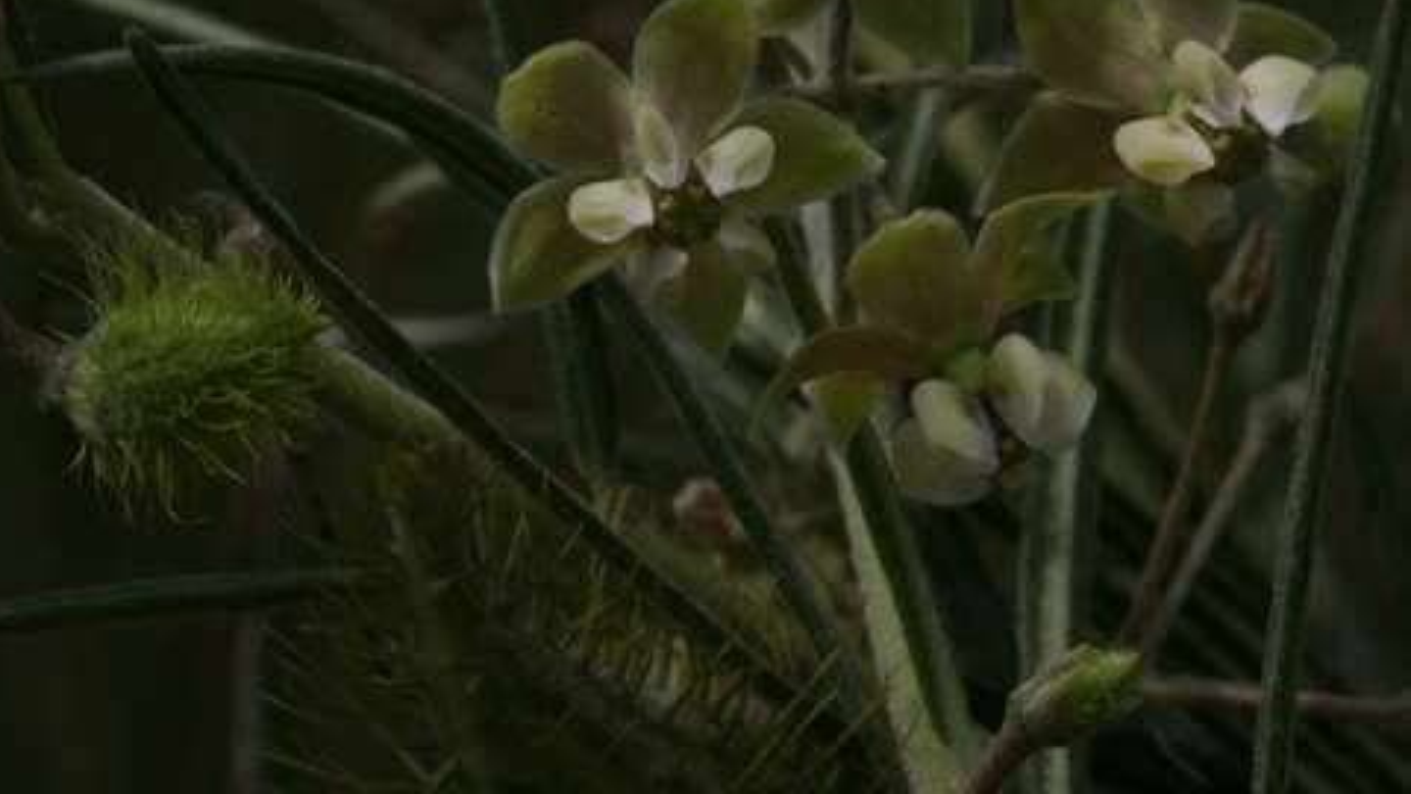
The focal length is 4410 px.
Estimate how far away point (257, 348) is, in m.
0.206
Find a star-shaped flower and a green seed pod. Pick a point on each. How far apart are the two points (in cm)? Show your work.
Star-shaped flower: at (662, 166), depth ~ 21.8 cm
Green seed pod: at (186, 374), depth ~ 20.4 cm
Offset across the image ~ 2.4 cm
Depth offset = 21.8 - 20.4 = 1.4 cm
Straight-line distance = sqrt(offset across the image**2 + depth offset**2) = sqrt(2.4**2 + 1.4**2) = 2.8 cm
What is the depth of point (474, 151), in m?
0.222
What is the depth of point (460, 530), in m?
0.208
